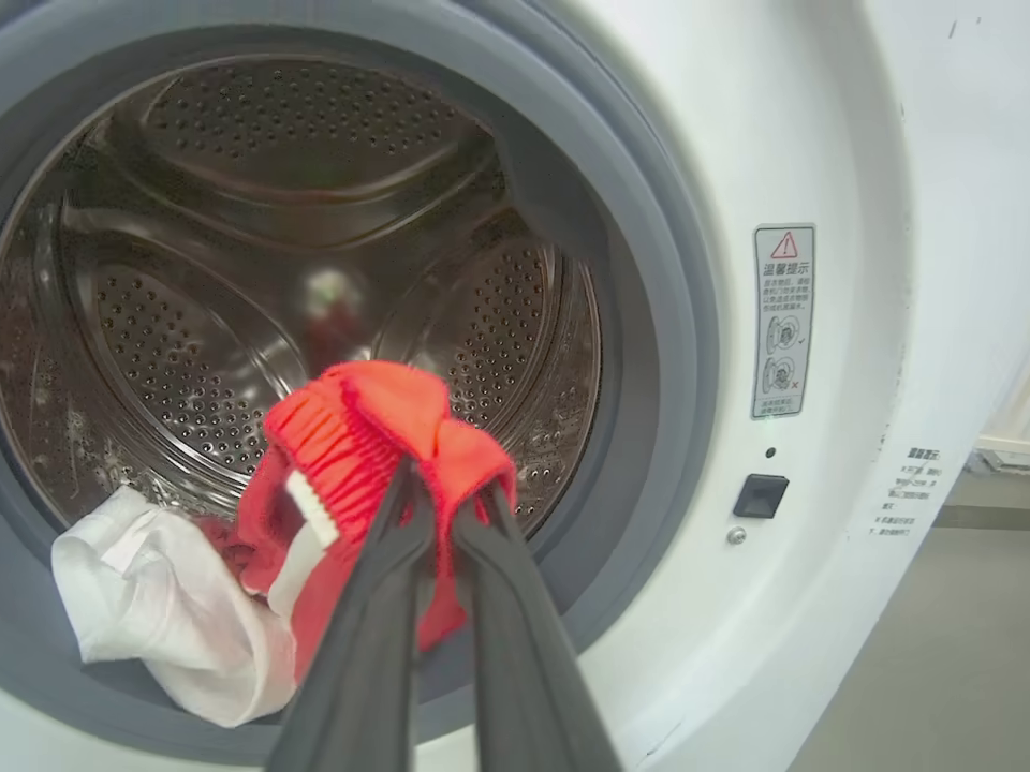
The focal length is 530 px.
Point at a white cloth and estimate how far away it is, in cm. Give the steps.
Pixel: (162, 609)
Edge pixels: (74, 526), (259, 715)
Size in pixels = √((259 − 74)² + (715 − 526)²) = 264 px
Real size ≈ 12.7 cm
Distance = focal length × real size ÷ size in pixels = 530 × 12.7 ÷ 264 = 25.5 cm
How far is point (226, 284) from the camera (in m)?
0.504
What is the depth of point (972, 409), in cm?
22.5
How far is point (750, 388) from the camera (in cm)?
22.1
